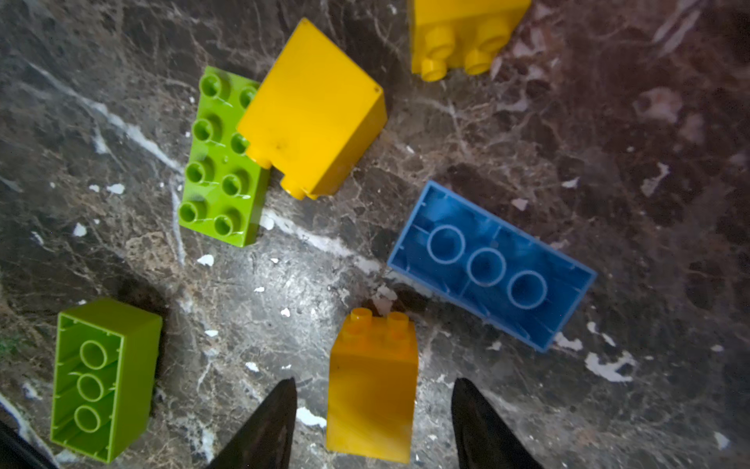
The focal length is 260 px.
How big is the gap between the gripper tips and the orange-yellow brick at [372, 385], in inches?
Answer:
0.1 in
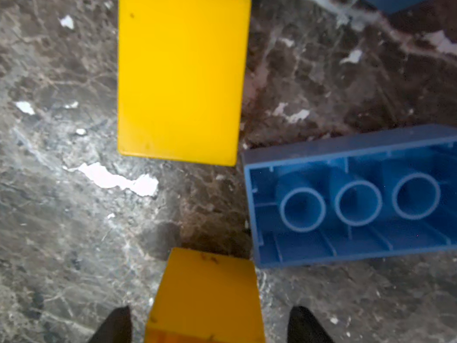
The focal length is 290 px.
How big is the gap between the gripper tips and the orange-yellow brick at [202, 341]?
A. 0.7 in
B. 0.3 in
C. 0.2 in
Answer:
A
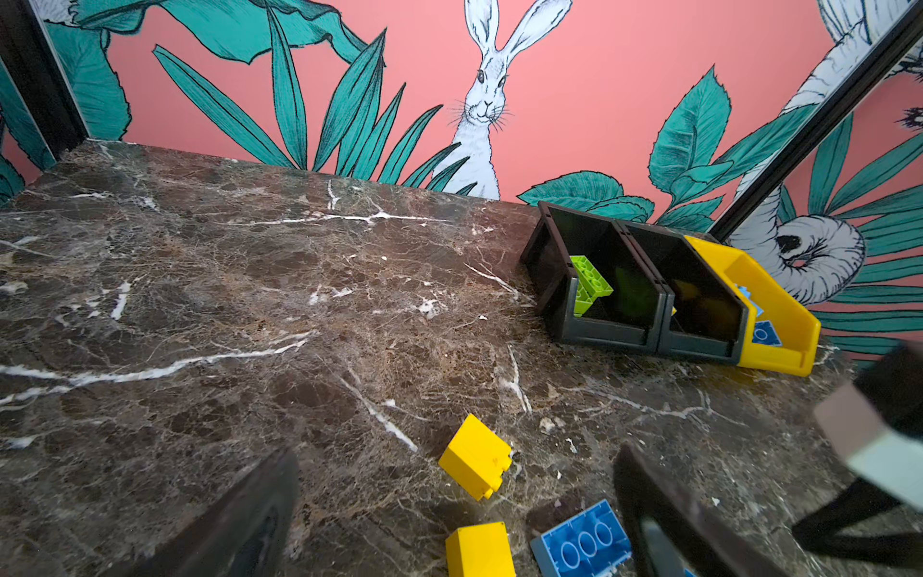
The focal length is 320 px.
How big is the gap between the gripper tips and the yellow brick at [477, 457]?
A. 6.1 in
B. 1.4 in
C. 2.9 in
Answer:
A
